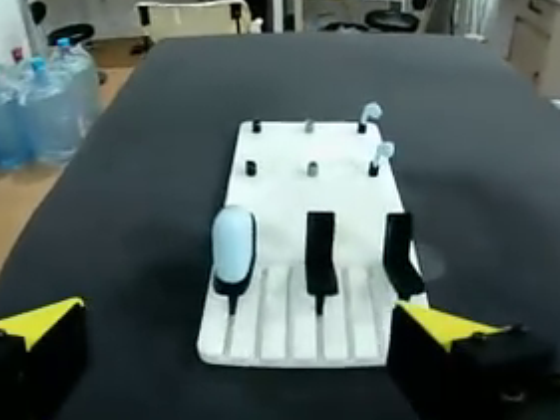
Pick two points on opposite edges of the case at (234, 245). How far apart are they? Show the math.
Real size ≈ 6.0 cm
Edge pixels: (234, 206), (234, 297)
Size in the image = 297 − 206 = 91 px
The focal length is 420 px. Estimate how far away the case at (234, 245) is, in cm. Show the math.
Distance from the camera = focal length × real size ÷ size in the image = 420 × 6.0 ÷ 91 = 27.7 cm
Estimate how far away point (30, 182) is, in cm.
170.5
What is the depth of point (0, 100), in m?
1.60
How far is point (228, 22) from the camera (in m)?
1.56
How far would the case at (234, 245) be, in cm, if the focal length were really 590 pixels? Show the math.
Distance from the camera = focal length × real size ÷ size in the image = 590 × 6.0 ÷ 91 = 38.9 cm
